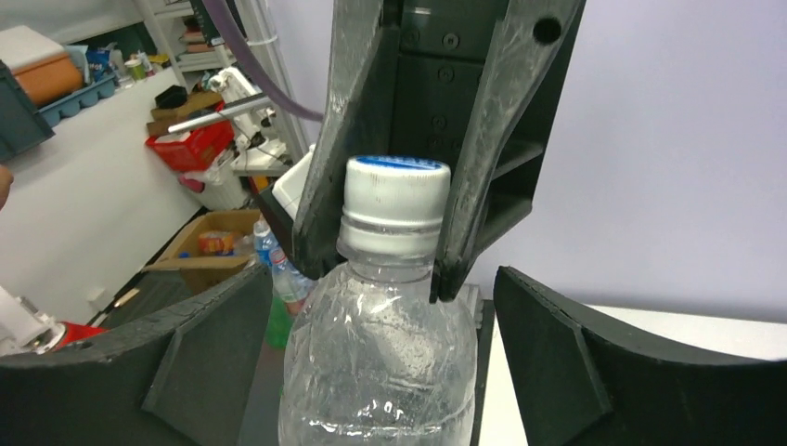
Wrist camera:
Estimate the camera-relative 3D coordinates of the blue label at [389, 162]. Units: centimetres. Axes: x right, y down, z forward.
(0.0, -1.7, 11.3)
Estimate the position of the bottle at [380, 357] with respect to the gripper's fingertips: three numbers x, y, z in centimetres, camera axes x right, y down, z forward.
(0.0, 1.9, -3.9)
